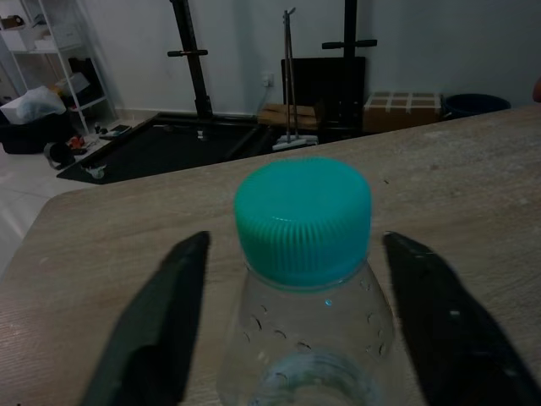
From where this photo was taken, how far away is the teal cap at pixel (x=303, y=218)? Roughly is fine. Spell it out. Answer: sixty-nine millimetres
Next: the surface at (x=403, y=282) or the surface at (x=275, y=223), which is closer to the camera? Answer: the surface at (x=275, y=223)
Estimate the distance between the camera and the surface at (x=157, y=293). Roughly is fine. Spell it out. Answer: seventy-nine millimetres
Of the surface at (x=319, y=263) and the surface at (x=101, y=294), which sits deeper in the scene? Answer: the surface at (x=101, y=294)
